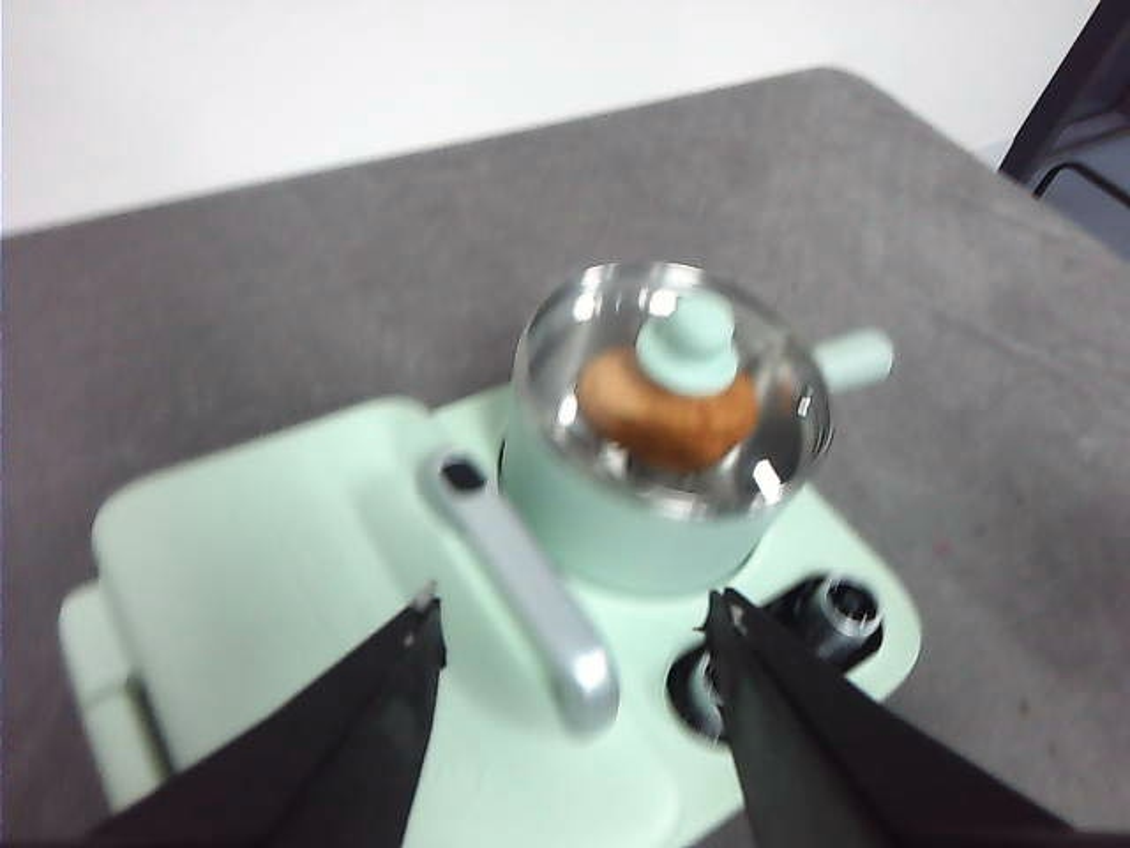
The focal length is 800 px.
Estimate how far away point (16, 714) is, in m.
0.379
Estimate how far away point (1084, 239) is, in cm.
82.0
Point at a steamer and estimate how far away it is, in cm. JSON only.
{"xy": [618, 522], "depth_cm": 36.0}
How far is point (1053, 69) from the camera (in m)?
1.338
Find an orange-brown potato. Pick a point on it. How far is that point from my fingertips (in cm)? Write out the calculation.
Where the fingertips would meet: at (584, 617), depth ≈ 12.3 cm
Orange-brown potato: at (662, 408), depth ≈ 39.2 cm
Ahead = object depth - fingertip depth = 39.2 - 12.3 = 26.9 cm
Right of the fingertips ≈ 4.1 cm
Down from the fingertips ≈ -3.7 cm
Straight-line distance = √(ahead² + right² + down²) = √(26.9² + 4.1² + (-3.7)²) = 27.5 cm
